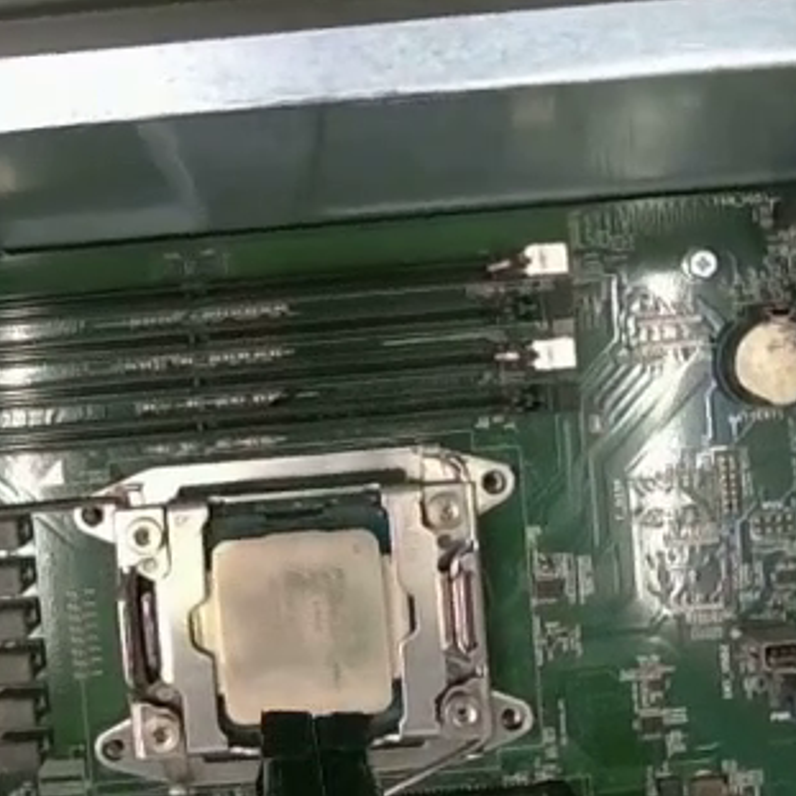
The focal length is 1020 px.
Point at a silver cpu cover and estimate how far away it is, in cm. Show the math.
Pixel: (339, 612)
Opposite edges: (125, 638), (482, 611)
Size in the image = √((482 − 125)² + (638 − 611)²) = 358 px
Actual size ≈ 8.2 cm
Distance = focal length × actual size / size in the image = 1020 × 8.2 / 358 = 23.4 cm
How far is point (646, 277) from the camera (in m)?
0.236
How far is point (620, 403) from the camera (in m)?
0.236
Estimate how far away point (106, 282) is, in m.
0.238
